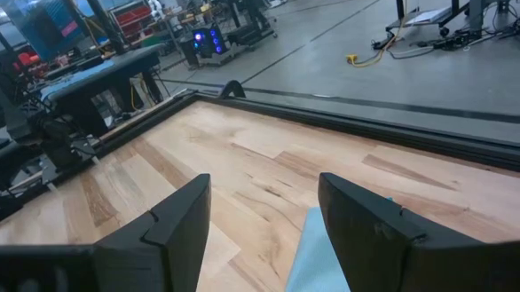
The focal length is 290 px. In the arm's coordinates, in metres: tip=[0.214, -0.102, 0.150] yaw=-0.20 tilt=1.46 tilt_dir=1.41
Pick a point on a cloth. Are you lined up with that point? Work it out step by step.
Cloth: pixel (316, 274)
Where the gripper would land if lowered straight down: below the picture
Error right in the picture ≈ 0.007 m
Error up in the picture ≈ 0.072 m
Picture right, in the arm's axes = (cos(yaw), sin(yaw)) = (cos(-0.20), sin(-0.20)) = (0.980, -0.199)
Picture up, in the arm's axes = (-sin(yaw), cos(yaw)) = (0.199, 0.980)
Move = error right × picture right + error up × picture up = 0.007 × (0.980, -0.199) + 0.072 × (0.199, 0.980) = (0.021, 0.069) m
New position = tip + move = (0.214, -0.102) + (0.021, 0.069) = (0.235, -0.033) m
Distance to move = √(0.021² + 0.069²) = 0.072 m
Lined up (within 0.02 m)? 0.072 ≥ 0.02, so no
